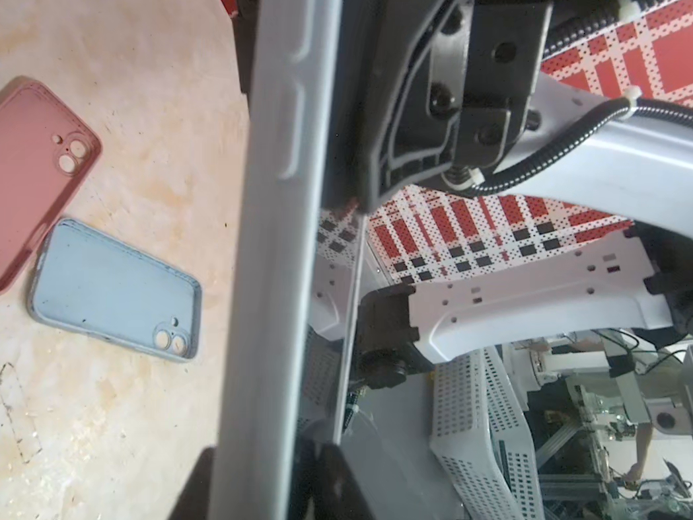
- Compared with point (513, 138), is point (462, 263) closer to the camera?
- no
- point (79, 266) vs point (28, 437), which is further away
Reply in plain English.
- Point (79, 266) is the farther one.
- Tell me: point (499, 398) or point (455, 437), which is nearer the camera? Reply in plain English.
- Closer: point (455, 437)
- What's the depth of point (512, 72) in this frame? Give it in inches. Reply in plain English.
- That's 6.3 inches.
- Work out how far point (28, 437) is from point (499, 398). Give it in inches. Reply in plain English.
- About 36.0 inches, straight-line.
- Give an estimate of the distance between point (512, 72) and point (462, 263). Give it in inches. Reply in plain English.
- They're about 26.6 inches apart.
